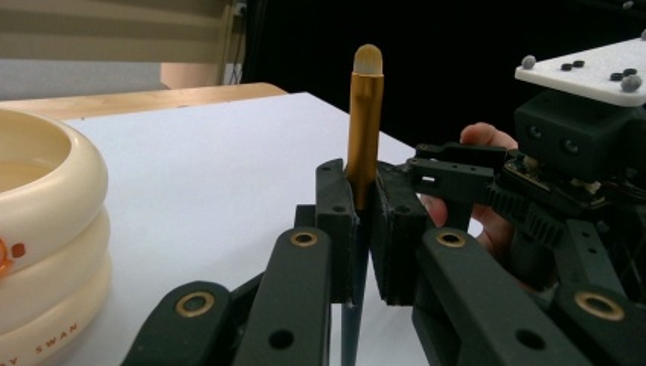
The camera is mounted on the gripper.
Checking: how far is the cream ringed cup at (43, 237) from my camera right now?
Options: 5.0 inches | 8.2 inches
5.0 inches
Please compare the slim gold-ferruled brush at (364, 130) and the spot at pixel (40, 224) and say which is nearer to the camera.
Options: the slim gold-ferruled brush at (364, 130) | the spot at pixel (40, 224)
the slim gold-ferruled brush at (364, 130)
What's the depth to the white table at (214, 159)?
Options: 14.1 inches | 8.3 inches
14.1 inches
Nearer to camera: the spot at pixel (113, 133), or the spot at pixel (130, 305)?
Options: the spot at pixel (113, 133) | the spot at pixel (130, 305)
the spot at pixel (130, 305)
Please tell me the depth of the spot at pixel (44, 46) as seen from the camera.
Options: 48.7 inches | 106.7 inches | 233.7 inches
48.7 inches
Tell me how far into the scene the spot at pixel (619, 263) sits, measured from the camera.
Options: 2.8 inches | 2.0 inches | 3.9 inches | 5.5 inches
5.5 inches
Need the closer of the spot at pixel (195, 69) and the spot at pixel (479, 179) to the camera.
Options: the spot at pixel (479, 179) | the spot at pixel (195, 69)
the spot at pixel (479, 179)
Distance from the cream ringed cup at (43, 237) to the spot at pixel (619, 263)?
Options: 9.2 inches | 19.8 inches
9.2 inches
